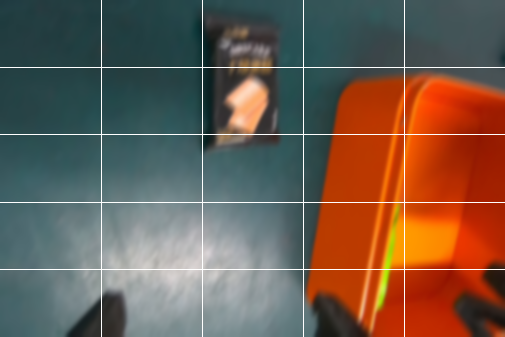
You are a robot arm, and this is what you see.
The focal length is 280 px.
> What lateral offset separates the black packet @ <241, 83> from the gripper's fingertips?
right: 1.3 cm
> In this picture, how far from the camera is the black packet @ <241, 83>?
16.9 cm
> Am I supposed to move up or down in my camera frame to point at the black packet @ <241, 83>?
up
